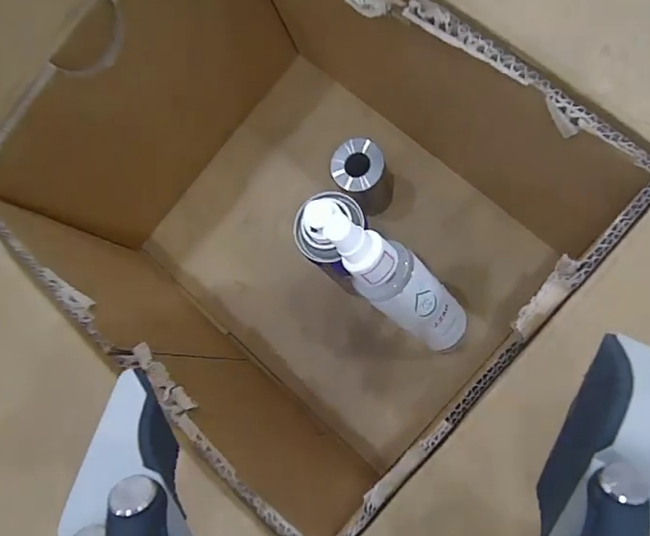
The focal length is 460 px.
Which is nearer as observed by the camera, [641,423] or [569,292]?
[641,423]

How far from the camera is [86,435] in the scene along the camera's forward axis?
0.230 m

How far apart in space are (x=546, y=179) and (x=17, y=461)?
12.50 inches

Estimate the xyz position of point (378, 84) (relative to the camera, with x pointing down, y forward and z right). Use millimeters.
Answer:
(-131, 354, 38)

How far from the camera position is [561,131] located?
0.702 feet

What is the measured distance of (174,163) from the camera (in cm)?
41.0

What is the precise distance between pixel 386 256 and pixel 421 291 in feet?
0.132

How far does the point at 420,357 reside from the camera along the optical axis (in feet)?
1.136

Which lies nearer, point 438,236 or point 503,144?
point 503,144

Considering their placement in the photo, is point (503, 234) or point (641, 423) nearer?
point (641, 423)

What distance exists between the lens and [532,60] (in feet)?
0.692

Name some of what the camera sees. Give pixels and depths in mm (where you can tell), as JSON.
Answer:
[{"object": "white spray bottle", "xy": [408, 290], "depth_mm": 271}, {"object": "small metal cylinder", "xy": [357, 170], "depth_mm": 352}, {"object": "dark can", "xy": [318, 232]}]

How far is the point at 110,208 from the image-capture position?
391mm

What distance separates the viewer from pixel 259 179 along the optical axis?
41.9cm

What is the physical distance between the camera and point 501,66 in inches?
8.58

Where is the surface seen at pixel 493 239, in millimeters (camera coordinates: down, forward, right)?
(-19, 349, 127)

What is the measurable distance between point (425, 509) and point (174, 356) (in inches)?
6.98

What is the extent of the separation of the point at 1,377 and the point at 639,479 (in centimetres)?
28.6
